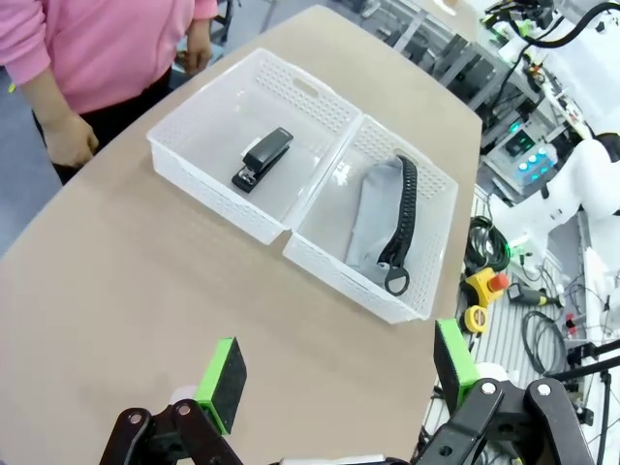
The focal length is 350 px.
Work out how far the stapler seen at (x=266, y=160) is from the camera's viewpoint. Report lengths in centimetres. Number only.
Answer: 48.2
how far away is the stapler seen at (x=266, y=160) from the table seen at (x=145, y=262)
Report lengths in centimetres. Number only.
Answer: 21.5
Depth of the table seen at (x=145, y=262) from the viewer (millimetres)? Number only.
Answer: 396
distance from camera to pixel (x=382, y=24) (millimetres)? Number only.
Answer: 3110
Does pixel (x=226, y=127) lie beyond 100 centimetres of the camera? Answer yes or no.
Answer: no
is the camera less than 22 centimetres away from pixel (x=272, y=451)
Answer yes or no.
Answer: no
